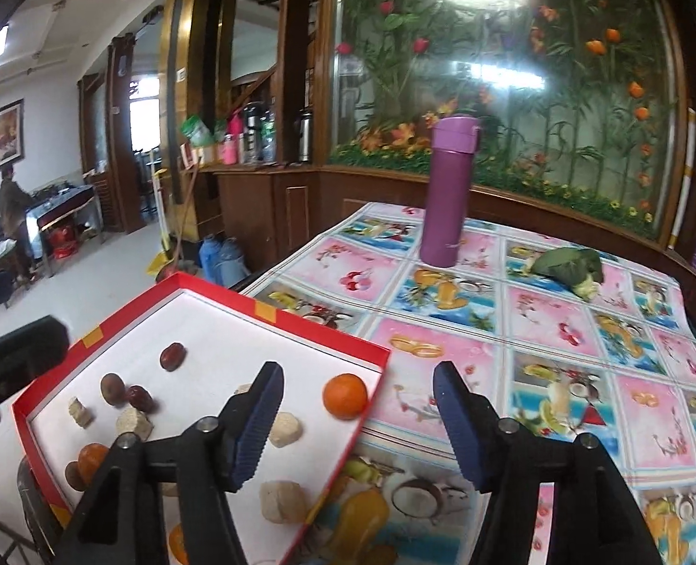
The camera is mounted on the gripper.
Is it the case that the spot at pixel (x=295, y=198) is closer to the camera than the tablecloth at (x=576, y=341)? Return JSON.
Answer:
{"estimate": false}
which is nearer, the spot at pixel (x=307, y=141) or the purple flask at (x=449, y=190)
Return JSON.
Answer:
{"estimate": "purple flask at (x=449, y=190)"}
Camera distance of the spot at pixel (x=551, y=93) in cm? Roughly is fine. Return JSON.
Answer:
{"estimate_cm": 85}
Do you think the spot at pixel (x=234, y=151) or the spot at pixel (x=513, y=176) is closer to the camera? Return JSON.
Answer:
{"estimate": "spot at pixel (x=513, y=176)"}
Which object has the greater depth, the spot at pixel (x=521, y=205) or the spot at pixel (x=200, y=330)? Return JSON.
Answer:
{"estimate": "spot at pixel (x=521, y=205)"}
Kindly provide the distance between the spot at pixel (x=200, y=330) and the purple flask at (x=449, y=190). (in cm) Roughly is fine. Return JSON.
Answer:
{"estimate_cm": 35}
